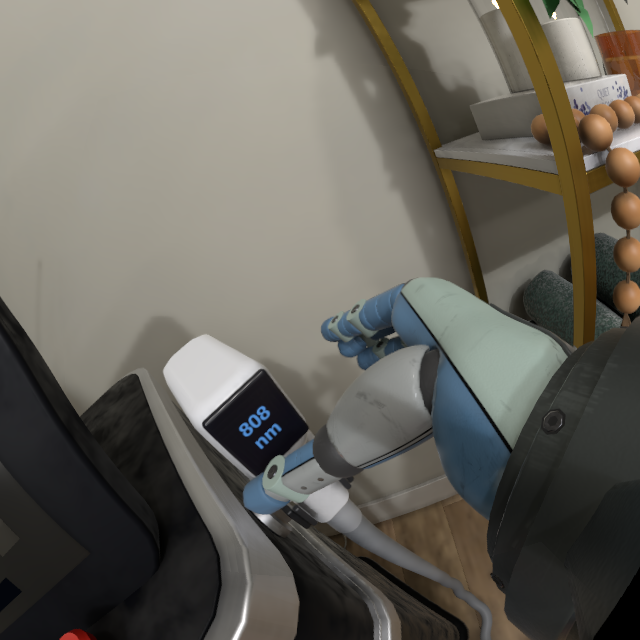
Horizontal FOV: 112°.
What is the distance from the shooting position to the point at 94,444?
13.7cm

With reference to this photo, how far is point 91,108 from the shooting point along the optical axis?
37.8 cm

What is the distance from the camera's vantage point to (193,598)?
10.3 centimetres

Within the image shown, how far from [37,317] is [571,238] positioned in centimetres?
92.6

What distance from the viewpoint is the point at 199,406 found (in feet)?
0.51

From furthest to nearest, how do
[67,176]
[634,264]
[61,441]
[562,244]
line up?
[562,244] → [67,176] → [634,264] → [61,441]

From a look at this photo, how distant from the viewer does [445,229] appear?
528 millimetres

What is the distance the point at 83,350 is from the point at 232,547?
0.69 m

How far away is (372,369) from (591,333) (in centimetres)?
30.1

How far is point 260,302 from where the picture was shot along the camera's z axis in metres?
0.58

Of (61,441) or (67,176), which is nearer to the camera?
(61,441)

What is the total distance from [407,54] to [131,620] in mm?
677

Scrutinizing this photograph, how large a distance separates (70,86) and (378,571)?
4.353 ft

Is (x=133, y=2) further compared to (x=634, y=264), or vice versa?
(x=133, y=2)

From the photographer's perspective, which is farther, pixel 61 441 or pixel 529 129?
pixel 529 129

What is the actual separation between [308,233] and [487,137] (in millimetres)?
312

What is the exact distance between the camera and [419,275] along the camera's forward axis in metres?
0.57

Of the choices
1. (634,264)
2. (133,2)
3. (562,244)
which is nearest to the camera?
(634,264)

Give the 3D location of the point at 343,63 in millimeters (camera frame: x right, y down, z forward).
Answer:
(36, -388, 389)

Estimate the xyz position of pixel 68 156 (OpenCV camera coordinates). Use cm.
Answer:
(-44.8, -29.2, 41.1)

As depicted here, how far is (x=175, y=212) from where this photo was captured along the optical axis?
487 millimetres

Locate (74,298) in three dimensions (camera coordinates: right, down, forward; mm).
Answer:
(-506, -44, 543)

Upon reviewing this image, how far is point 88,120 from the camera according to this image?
0.39 metres
